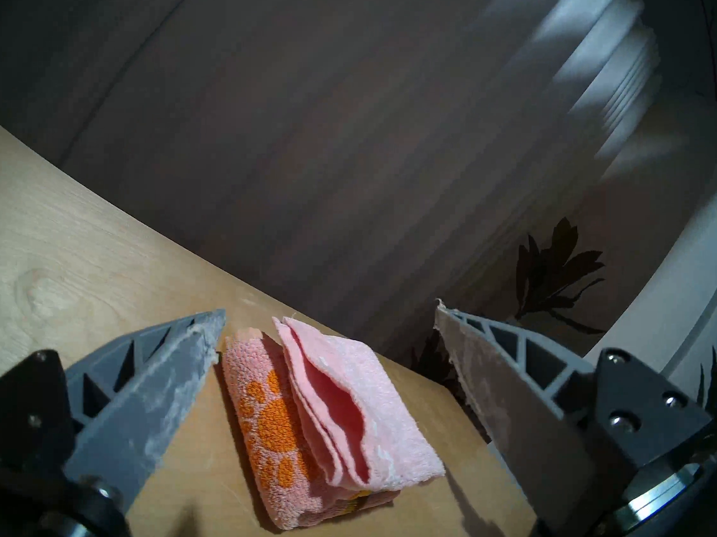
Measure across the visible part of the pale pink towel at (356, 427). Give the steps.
Actual span ≈ 17.3 cm
Edges: (289, 318), (395, 490)
Span in pixels = √((395 - 289)² + (490 - 318)²) = 202 px
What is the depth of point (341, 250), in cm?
113.8
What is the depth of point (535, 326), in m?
1.27
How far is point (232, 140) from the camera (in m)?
0.86
